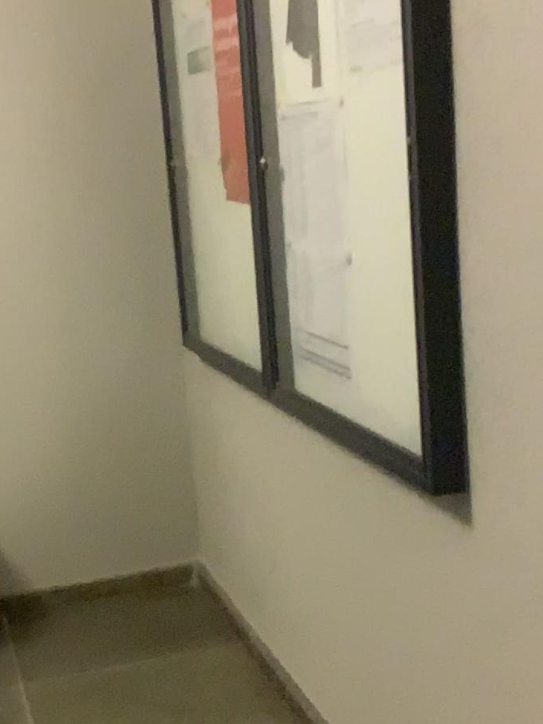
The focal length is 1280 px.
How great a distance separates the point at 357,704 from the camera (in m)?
2.91

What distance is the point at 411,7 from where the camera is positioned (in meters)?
2.08

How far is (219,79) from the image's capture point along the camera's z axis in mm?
3558

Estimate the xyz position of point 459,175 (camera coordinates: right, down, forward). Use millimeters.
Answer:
(295, -294, 2080)

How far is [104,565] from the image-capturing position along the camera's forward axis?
4.37m

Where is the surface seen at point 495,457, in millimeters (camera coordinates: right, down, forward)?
(355, 154, 2079)

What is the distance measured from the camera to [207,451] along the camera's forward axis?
412 cm

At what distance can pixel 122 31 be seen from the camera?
4109 millimetres

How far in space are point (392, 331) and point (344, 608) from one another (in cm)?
79

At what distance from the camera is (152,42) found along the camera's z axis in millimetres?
3909

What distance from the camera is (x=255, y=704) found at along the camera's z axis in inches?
136

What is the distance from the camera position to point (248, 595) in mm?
3745

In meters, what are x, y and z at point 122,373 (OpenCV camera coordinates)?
(-0.50, 0.04, 4.26)
